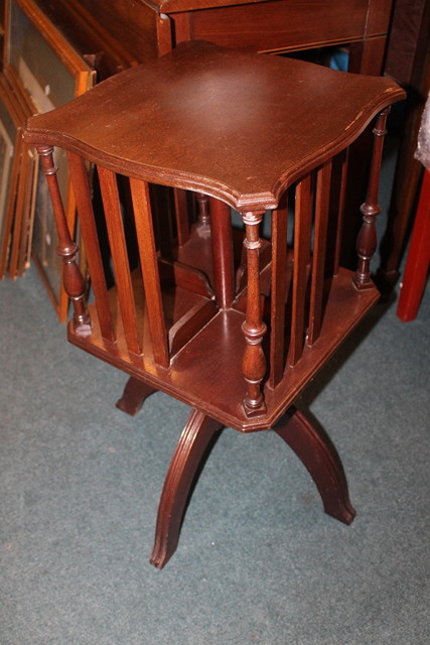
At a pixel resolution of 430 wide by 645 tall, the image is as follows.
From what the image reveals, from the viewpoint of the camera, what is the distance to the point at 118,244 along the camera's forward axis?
3.72 feet

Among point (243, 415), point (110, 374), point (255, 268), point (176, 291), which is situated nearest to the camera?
point (255, 268)

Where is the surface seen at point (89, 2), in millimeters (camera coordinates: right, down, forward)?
(-279, -709, 1648)

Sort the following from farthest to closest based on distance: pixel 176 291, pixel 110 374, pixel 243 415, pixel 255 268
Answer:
pixel 110 374 > pixel 176 291 > pixel 243 415 > pixel 255 268

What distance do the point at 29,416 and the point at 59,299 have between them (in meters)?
0.35

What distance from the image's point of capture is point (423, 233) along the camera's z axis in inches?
71.7

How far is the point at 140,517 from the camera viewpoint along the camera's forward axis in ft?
5.25

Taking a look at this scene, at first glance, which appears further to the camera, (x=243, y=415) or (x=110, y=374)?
(x=110, y=374)

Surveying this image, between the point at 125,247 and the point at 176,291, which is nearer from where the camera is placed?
the point at 125,247

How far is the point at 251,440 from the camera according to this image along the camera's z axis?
1744 millimetres

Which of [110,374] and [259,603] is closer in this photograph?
[259,603]

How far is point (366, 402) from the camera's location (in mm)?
1799

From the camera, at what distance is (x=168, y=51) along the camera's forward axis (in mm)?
1387

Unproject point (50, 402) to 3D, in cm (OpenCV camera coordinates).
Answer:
(-40, 20, 183)

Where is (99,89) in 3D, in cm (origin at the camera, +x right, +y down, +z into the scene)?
(-19, -38, 120)

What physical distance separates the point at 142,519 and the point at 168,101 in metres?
0.89

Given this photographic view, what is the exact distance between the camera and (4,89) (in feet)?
6.97

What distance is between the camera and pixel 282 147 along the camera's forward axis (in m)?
1.01

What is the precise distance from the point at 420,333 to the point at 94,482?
93 cm

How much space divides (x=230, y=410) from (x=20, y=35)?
1.42 m

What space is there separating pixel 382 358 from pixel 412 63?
28.1 inches

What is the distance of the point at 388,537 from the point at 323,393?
405mm

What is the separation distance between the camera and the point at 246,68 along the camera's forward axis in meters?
1.25
